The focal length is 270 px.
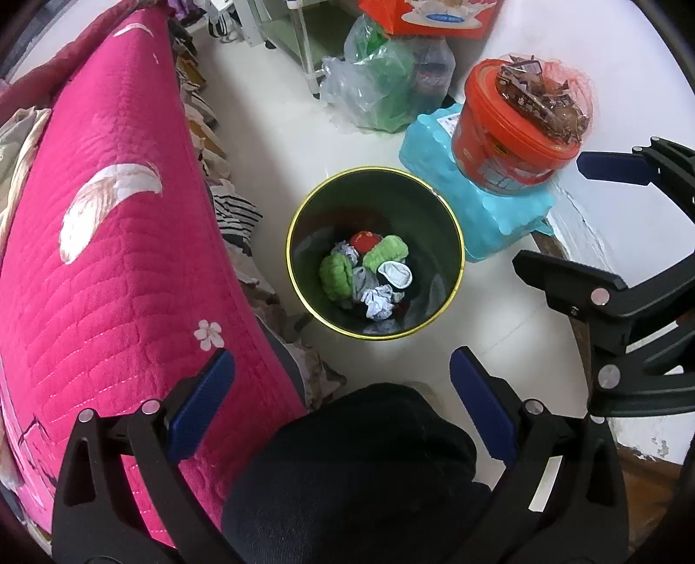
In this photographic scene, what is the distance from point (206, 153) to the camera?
0.49 meters

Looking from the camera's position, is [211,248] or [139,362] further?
[211,248]

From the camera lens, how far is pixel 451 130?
45.5 cm

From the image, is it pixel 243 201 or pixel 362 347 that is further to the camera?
pixel 362 347

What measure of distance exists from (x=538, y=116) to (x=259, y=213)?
0.56 meters

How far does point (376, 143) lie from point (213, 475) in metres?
0.72

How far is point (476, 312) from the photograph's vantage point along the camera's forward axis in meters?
0.56

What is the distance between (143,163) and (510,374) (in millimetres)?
781

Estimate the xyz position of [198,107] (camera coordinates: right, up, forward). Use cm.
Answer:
(-40.0, 47.3, 56.3)

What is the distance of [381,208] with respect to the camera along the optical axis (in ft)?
1.59

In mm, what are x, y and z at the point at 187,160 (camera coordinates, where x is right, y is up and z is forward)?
(-231, 175, 330)

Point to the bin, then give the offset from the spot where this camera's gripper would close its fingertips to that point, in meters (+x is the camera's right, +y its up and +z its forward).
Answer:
(452, 226), offset (0.158, 0.105, 0.220)

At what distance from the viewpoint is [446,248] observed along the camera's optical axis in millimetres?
401

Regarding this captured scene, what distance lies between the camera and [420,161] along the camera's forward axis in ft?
1.77

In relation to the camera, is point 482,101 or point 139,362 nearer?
point 139,362

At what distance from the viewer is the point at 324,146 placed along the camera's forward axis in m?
0.64

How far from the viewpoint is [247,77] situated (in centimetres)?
71.2

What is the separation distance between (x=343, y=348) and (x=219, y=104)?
2.776 feet
